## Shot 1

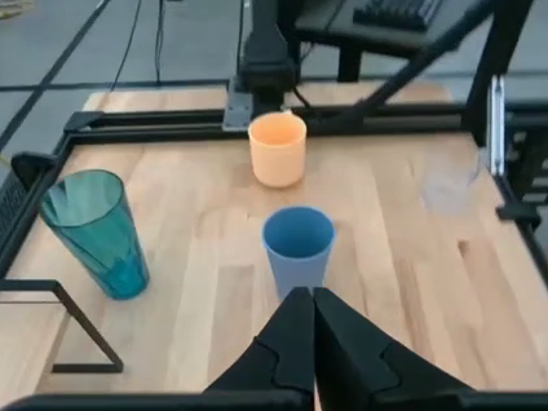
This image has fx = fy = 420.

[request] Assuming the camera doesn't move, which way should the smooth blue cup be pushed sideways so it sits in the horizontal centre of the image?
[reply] Right
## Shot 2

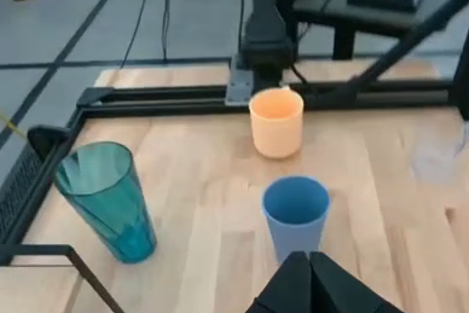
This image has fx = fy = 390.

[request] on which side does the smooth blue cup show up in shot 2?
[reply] Left
